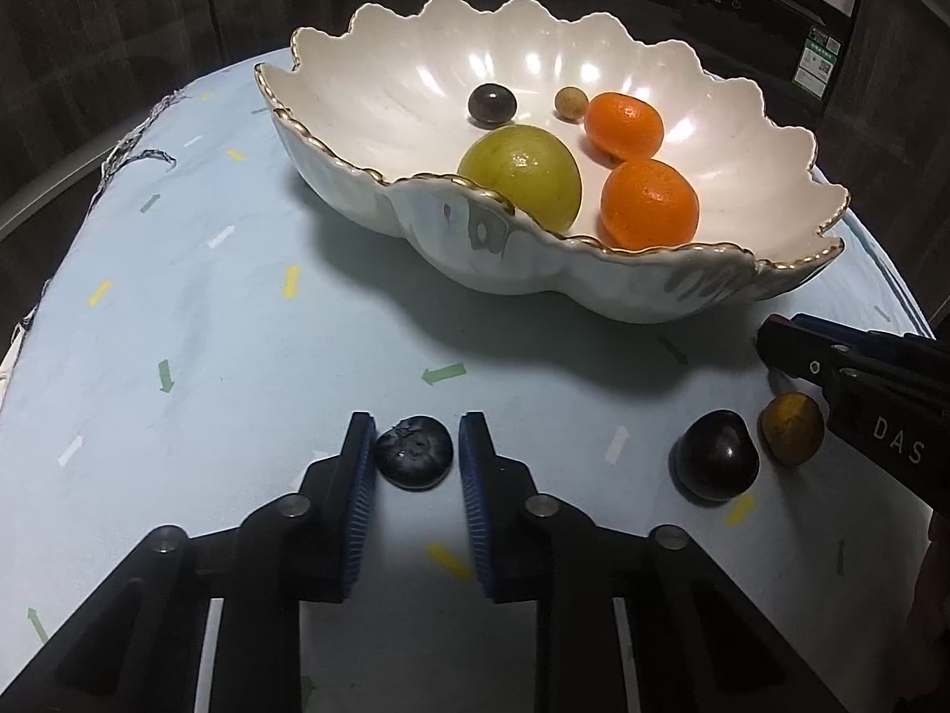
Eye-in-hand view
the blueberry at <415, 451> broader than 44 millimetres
No
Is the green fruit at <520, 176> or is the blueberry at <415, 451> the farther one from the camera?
Looks like the green fruit.
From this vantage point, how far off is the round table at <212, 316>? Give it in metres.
It's 0.155 metres away.
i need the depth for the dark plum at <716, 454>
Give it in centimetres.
9.9 centimetres or so.
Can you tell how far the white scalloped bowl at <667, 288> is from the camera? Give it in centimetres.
9.3 centimetres from the camera.
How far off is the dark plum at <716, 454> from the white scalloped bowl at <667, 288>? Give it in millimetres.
The distance is about 54 millimetres.
